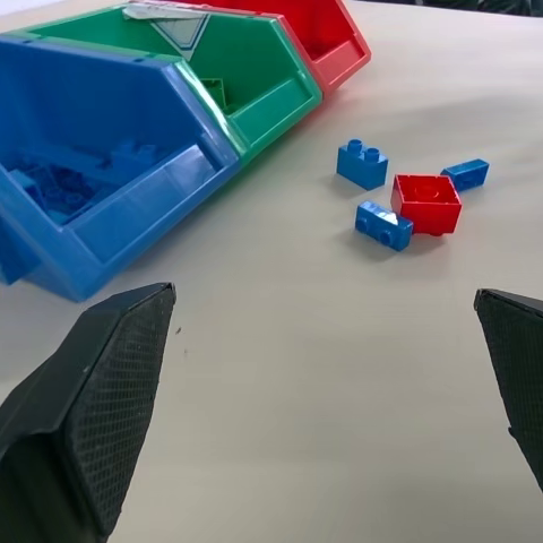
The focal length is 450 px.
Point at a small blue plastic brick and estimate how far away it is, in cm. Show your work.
Pixel: (360, 163)
Opposite edges: (338, 152), (385, 176)
Span in pixels = √((385 − 338)² + (176 − 152)²) = 53 px
True span ≈ 3.5 cm
Distance = focal length × true span / span in pixels = 450 × 3.5 / 53 = 29.7 cm
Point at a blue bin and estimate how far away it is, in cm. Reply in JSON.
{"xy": [74, 153], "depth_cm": 29.0}
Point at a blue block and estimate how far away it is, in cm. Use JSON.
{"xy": [466, 175], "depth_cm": 28.0}
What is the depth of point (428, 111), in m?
0.386
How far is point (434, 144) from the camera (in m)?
0.337
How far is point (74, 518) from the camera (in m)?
0.061
